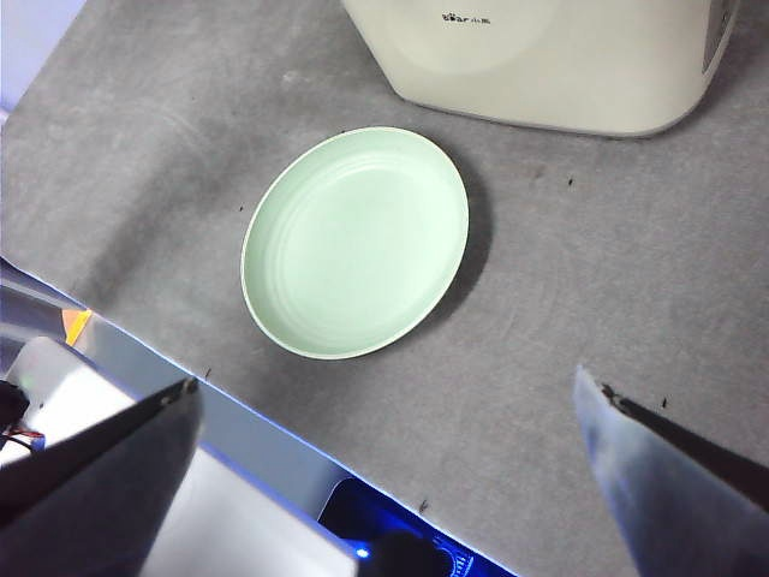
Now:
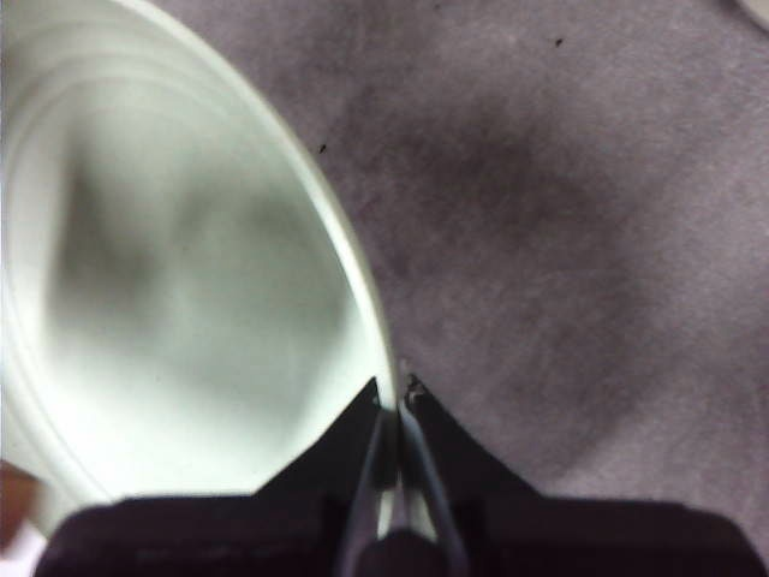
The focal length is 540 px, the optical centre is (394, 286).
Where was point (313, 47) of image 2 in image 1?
[227, 165]
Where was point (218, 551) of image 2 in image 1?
on the gripper
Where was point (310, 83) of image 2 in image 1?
[228, 181]
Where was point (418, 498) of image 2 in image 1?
on the gripper
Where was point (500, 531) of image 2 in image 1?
on the gripper
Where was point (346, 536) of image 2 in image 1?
on the gripper
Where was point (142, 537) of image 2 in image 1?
on the gripper
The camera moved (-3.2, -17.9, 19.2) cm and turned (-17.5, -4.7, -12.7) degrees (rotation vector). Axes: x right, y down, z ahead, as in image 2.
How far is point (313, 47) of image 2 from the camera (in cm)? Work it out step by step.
In image 1: (227, 165)
Lens distortion: small
Without the rotation = (227, 165) rotated by (17.5, 4.7, 12.7) degrees = (309, -56)
Shift in y = -56 - 47 = -103 px
Pixels from centre = -56 - 286 = -342 px
Depth = (focal length * move down - pixels from centre * move ahead) / shift = (540 * (-17.9) - (-342) * 19.2) / (-103) = (-9666 - (-6566.4)) / (-103) = -3099.6 / (-103) = 30.1 cm
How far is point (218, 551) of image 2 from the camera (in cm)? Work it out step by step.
In image 1: it moves with the camera, so can't triangulate
Estimated depth ~ 5.3 cm
